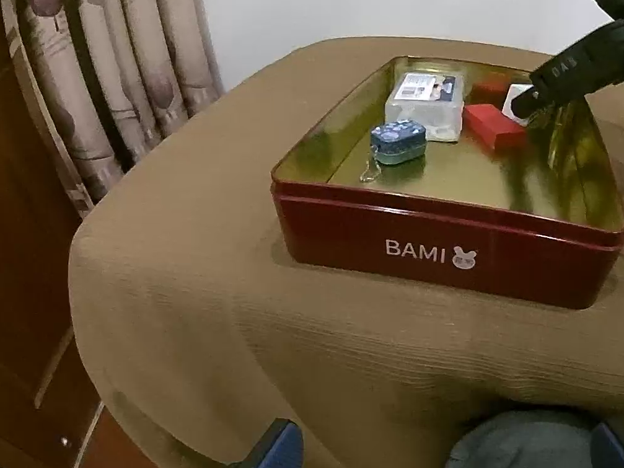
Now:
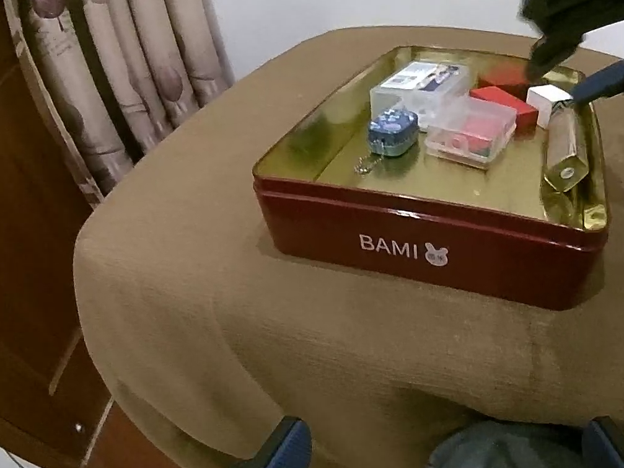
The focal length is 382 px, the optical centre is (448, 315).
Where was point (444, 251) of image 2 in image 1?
[472, 254]
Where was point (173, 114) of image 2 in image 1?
[163, 122]
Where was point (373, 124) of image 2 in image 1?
[377, 133]
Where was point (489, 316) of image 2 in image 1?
[511, 315]
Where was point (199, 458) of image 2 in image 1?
out of view
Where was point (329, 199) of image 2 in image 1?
[360, 201]
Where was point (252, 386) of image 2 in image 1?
[262, 392]
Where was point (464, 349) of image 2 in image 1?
[490, 346]
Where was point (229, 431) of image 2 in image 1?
[229, 441]
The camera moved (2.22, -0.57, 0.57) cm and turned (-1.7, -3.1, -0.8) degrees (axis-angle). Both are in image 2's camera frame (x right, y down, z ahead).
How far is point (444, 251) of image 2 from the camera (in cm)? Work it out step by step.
Same point in image 1: (472, 254)
Lens distortion: small
With the camera's turn undone = (472, 254) rotated by (1.7, 3.1, 0.8) degrees = (494, 242)
Disparity in x = 494 - 444 = 50 px
Pixels from centre = 494 - 448 = 46 px
Depth = (focal length · move right - pixels from centre · move ahead) / disparity = (382 · 2.22 - 46 · 0.57) / 50 = (848.04 - 26.22) / 50 = 821.82 / 50 = 16.4 cm
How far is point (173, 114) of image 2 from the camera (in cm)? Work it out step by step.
Same point in image 1: (163, 122)
Lens distortion: too large to triangulate
Depth by eye ≈ 56.9 cm
